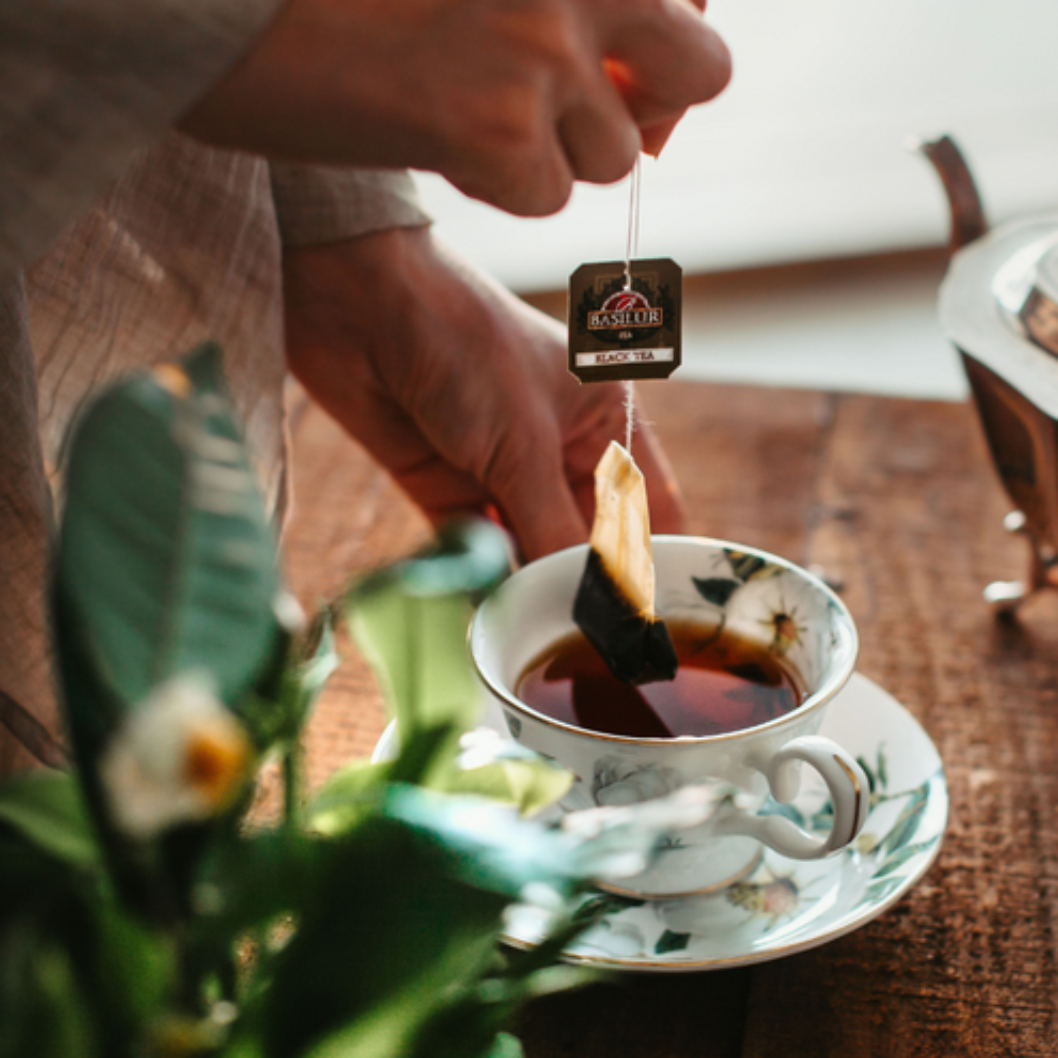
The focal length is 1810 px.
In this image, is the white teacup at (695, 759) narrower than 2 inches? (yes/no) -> no
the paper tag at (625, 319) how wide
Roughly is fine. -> 1 inch
